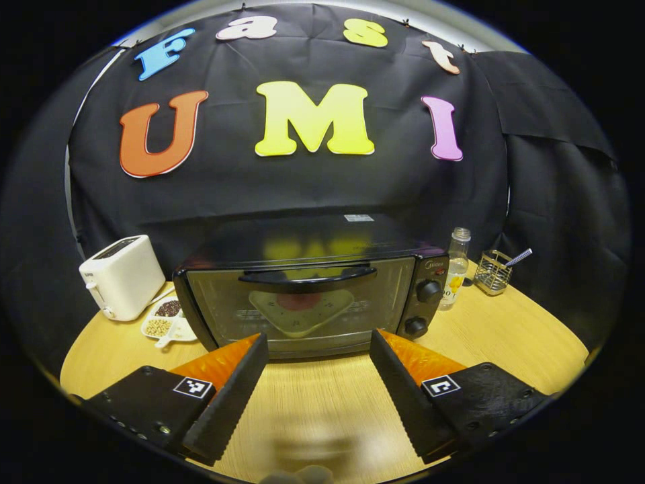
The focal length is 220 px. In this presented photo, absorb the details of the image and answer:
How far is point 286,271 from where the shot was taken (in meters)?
0.194

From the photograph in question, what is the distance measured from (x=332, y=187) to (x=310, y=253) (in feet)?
1.217

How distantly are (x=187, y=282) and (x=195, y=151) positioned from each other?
44.5 cm

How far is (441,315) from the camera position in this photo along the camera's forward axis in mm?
345

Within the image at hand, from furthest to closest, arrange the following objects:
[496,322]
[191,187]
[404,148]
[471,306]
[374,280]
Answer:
[404,148]
[191,187]
[471,306]
[496,322]
[374,280]

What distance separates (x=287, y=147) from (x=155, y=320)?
0.541 meters

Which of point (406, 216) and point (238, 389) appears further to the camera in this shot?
point (406, 216)

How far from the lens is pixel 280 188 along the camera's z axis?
51.9 cm

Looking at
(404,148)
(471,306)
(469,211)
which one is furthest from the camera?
(469,211)

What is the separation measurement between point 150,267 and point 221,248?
1.116 ft

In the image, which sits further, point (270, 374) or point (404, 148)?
point (404, 148)

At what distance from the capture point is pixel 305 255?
219 millimetres

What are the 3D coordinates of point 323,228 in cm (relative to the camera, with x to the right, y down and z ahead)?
(0.1, -2.2, 30.9)

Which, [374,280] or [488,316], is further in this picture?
[488,316]

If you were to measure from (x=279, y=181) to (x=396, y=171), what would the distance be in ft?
1.091

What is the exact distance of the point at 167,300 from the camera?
1.186 ft

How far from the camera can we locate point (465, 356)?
0.236 m

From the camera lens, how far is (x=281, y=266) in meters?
0.196

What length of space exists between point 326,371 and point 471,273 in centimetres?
46.9

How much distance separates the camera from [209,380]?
7.3 cm

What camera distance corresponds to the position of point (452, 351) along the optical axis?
0.830ft

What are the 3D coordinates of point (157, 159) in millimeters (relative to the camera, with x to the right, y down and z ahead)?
(-446, -257, 411)

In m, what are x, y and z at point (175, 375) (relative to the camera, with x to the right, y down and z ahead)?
(-0.069, 0.070, 0.063)
